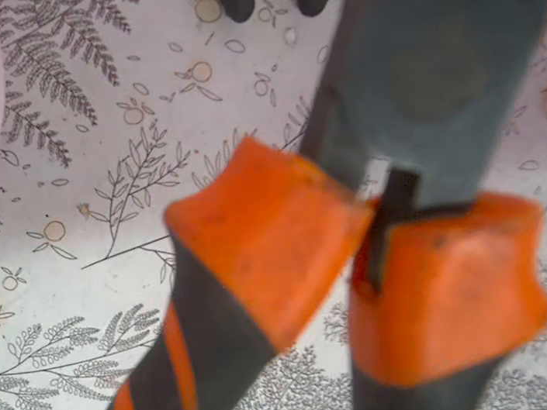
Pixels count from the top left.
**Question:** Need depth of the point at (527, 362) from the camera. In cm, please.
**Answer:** 26.9 cm

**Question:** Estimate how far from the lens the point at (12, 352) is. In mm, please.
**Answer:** 181 mm

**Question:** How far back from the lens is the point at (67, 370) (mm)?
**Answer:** 189 mm

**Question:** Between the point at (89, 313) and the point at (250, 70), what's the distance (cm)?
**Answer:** 11.3 cm

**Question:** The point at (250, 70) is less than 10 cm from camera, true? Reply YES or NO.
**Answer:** NO

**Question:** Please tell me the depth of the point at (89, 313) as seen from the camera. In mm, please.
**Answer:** 194 mm

